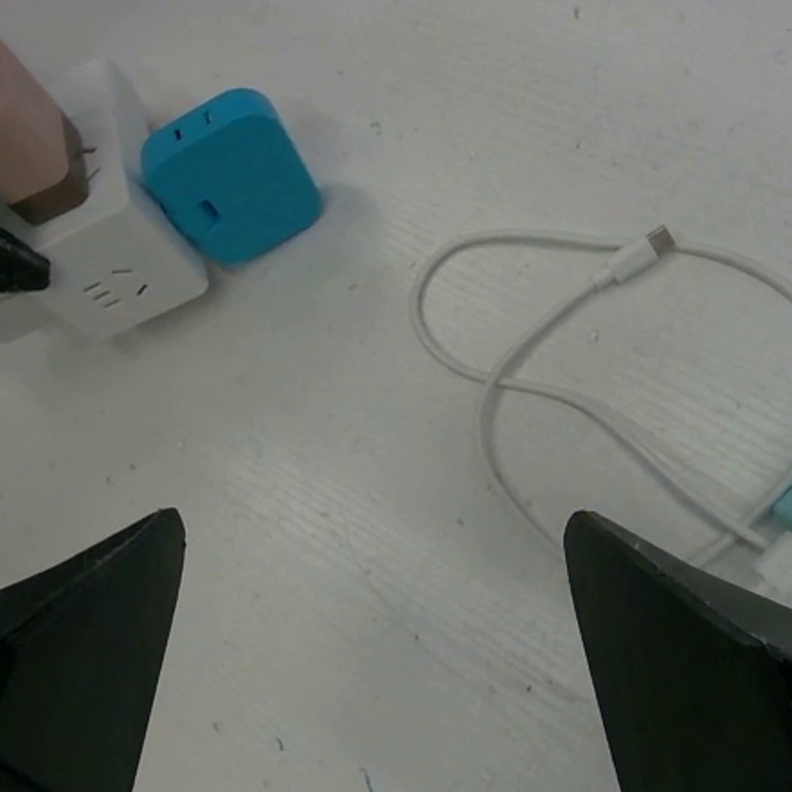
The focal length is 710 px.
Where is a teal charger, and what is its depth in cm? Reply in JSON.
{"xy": [224, 170], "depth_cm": 26.2}
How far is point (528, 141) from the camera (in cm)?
27.6
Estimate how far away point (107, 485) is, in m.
0.336
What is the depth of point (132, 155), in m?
0.265
